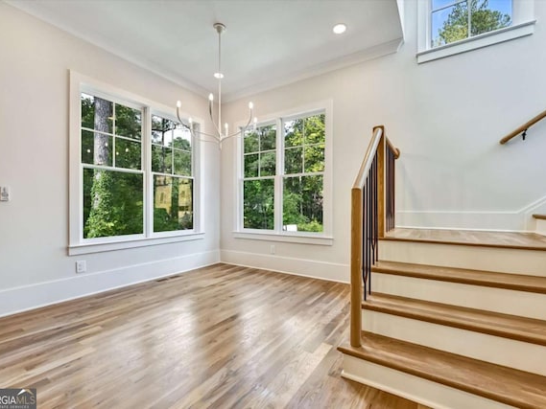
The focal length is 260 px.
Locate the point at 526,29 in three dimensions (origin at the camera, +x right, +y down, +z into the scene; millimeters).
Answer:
(2593, -1794, 2543)

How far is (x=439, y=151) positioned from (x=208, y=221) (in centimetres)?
358

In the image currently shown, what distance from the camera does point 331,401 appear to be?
134 centimetres

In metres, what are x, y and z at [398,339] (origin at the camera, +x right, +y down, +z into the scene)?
(0.78, 0.84, 1.57)

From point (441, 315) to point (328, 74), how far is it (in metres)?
3.34

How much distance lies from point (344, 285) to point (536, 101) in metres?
2.83

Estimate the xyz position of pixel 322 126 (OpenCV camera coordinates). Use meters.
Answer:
(0.74, -1.14, 3.77)

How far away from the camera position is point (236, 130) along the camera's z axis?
4.57 metres

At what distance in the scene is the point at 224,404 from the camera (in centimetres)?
135

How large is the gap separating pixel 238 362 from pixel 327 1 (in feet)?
10.7

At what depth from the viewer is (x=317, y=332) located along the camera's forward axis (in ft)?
6.84

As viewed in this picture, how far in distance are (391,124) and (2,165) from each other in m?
4.16

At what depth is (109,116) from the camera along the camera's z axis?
337 centimetres

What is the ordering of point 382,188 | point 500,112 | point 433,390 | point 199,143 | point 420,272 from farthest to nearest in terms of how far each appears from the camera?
point 199,143 > point 500,112 > point 382,188 > point 420,272 > point 433,390

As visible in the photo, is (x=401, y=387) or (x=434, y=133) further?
(x=434, y=133)

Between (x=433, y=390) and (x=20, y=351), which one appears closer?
(x=433, y=390)

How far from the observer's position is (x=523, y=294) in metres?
1.41

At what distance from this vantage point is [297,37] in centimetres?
309

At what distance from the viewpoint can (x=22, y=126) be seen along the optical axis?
2.64 m

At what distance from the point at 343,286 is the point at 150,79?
3904 mm

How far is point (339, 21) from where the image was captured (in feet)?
9.22

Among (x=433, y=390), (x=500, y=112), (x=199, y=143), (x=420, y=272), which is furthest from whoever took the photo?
(x=199, y=143)

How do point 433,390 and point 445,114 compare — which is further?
point 445,114
